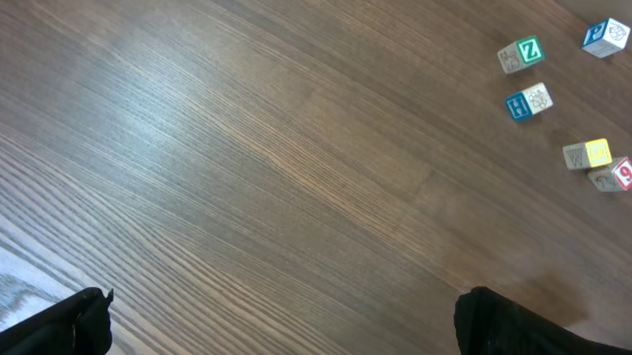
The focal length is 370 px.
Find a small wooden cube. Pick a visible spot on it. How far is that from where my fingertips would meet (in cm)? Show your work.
Where the fingertips would meet: pixel (285, 307), depth: about 9.5 cm
Small wooden cube: pixel (617, 176), depth: about 42.4 cm
Ahead = object depth - fingertip depth = 42.4 - 9.5 = 32.9 cm
Right of the fingertips: about 38.4 cm
Down from the fingertips: about -3.5 cm
Total distance = sqrt(ahead^2 + right^2 + down^2) = sqrt(32.9^2 + 38.4^2 + (-3.5)^2) = 50.7 cm
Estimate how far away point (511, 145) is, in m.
0.445
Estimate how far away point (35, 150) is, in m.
0.371
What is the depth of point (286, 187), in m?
0.401
